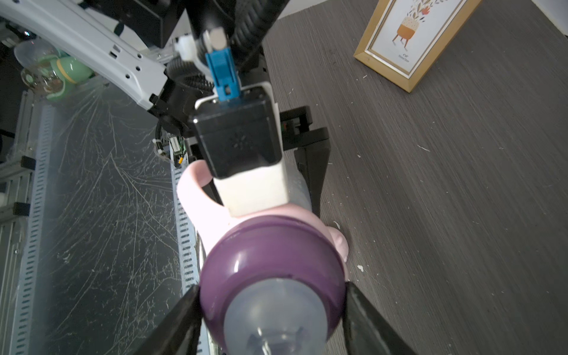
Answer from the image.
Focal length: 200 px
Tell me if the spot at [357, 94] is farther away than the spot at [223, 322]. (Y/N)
Y.
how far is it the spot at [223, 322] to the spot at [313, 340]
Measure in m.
0.036
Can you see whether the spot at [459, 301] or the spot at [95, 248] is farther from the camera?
spot at [95, 248]
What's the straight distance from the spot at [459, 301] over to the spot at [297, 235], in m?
0.387
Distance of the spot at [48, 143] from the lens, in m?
0.543
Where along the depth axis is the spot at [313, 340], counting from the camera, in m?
0.075
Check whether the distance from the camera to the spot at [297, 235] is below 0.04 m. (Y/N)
N.
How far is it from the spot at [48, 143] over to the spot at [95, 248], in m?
0.344
